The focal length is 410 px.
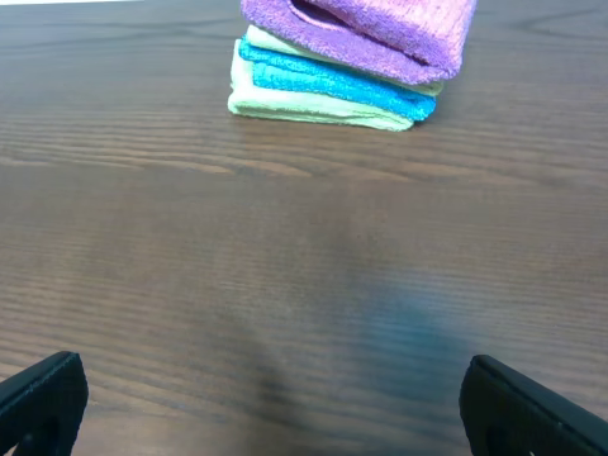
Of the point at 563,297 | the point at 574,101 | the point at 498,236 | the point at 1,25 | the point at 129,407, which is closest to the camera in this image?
the point at 129,407

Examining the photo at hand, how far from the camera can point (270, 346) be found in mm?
227

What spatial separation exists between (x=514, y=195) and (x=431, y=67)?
0.106m

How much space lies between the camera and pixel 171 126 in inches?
14.40

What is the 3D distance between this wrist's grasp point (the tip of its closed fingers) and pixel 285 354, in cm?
13.4

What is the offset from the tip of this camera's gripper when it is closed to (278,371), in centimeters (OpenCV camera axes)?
(-0.5, 4.2, 12.3)

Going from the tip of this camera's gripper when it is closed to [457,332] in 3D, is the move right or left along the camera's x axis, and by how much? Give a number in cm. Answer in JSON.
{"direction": "right", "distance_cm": 9.2}

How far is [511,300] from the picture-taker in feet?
0.798

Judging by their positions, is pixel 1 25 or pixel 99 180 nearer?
pixel 99 180

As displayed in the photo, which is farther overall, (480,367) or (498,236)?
(498,236)

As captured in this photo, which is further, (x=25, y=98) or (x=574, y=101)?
(x=25, y=98)

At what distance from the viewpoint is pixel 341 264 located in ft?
0.862

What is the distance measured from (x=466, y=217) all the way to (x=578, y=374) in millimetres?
110

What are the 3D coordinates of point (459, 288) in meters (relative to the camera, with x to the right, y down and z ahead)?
(0.090, 0.035, 0.249)

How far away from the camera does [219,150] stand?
340 mm

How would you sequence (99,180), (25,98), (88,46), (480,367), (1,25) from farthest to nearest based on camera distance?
(1,25) > (88,46) > (25,98) > (99,180) > (480,367)

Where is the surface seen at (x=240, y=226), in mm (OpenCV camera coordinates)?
(-45, -1, 285)

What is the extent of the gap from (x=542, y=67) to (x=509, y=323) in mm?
284

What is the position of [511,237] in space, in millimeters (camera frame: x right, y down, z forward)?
(131, 6, 273)

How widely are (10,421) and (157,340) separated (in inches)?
6.73

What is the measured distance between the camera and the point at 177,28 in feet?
1.638

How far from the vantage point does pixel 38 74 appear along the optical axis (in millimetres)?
443

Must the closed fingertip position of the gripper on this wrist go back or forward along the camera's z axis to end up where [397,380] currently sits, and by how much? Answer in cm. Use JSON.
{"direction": "forward", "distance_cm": 12.0}

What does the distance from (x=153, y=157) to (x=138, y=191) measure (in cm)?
4.1

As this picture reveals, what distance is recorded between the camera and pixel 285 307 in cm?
24.3

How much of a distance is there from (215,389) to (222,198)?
5.56 inches

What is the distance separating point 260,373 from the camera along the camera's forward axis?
0.713ft
